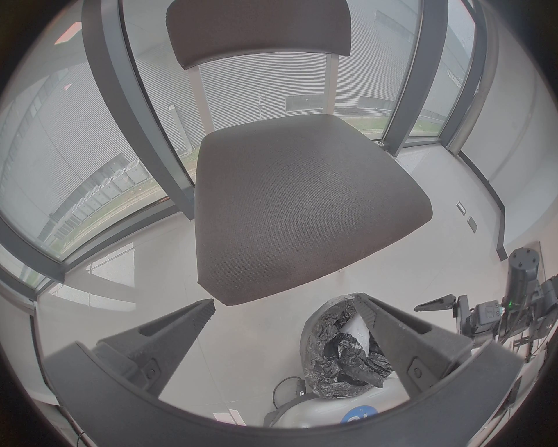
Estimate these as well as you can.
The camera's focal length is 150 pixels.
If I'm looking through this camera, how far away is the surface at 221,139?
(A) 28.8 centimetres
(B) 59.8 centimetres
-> A
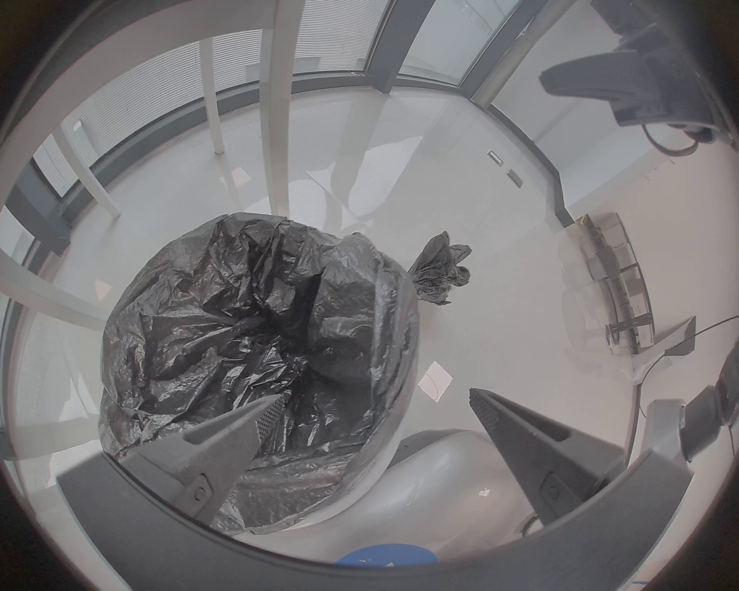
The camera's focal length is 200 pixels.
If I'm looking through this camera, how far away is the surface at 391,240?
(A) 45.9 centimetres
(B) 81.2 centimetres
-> A
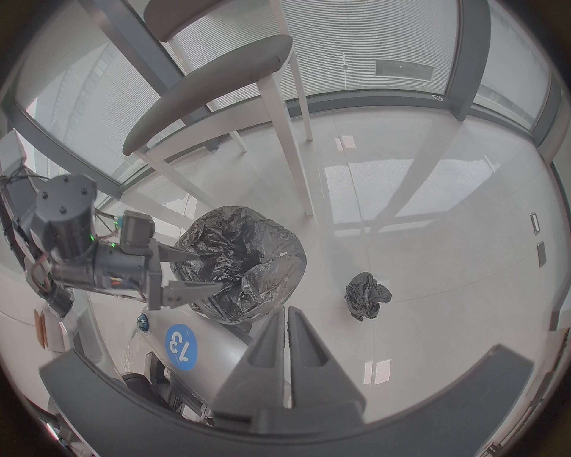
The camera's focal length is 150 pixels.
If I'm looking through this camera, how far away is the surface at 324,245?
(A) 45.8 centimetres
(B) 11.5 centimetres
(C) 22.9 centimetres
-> A
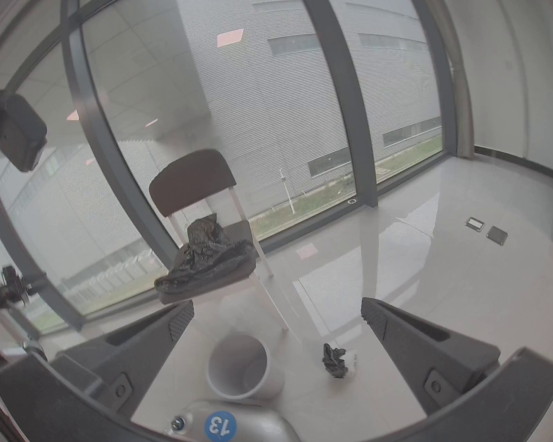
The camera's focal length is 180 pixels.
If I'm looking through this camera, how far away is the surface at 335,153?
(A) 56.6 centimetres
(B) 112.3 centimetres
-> B
